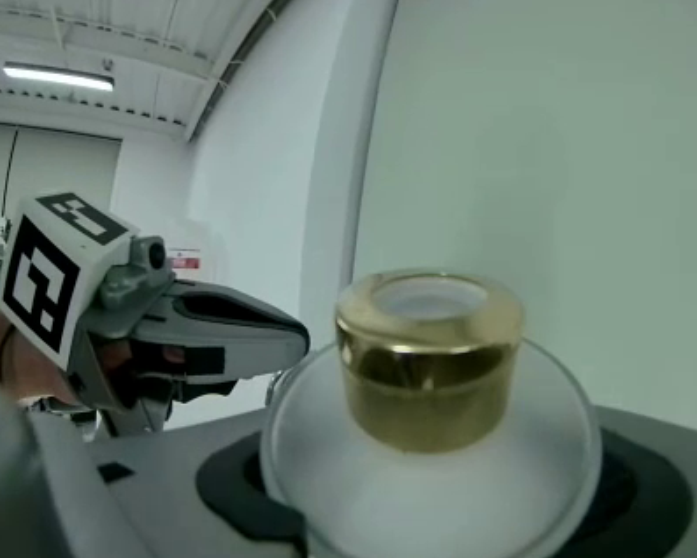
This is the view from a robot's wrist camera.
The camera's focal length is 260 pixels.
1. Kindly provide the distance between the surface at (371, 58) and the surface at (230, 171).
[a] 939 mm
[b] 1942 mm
[a] 939 mm
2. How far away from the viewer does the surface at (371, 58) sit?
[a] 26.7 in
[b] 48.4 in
[a] 26.7 in
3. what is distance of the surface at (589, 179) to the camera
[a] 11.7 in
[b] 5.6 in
[a] 11.7 in
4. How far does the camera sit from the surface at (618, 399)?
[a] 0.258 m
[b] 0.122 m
[a] 0.258 m
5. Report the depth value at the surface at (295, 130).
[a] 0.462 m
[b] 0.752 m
[b] 0.752 m
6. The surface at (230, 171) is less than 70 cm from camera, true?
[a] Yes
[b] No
[b] No
